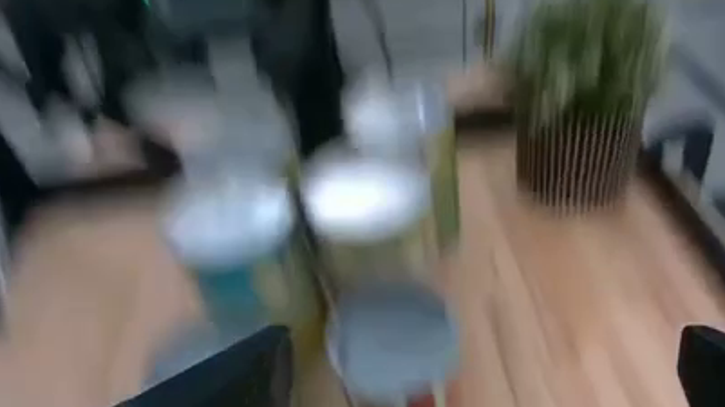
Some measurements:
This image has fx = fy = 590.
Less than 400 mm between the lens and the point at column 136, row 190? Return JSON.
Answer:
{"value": false}
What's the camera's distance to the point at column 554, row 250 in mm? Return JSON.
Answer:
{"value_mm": 552}
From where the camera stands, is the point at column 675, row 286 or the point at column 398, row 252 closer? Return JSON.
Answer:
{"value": "point at column 398, row 252"}
